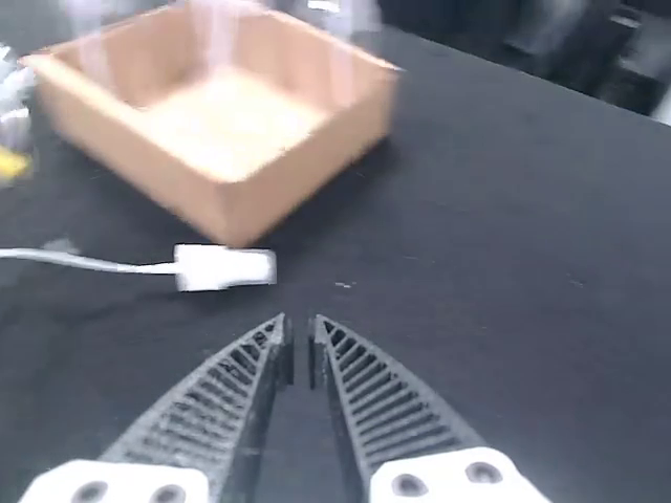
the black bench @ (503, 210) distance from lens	315 mm
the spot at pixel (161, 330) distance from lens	242 mm
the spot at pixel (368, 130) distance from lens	336 mm
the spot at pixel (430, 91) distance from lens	389 mm
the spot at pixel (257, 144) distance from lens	340 mm
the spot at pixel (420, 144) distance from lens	350 mm
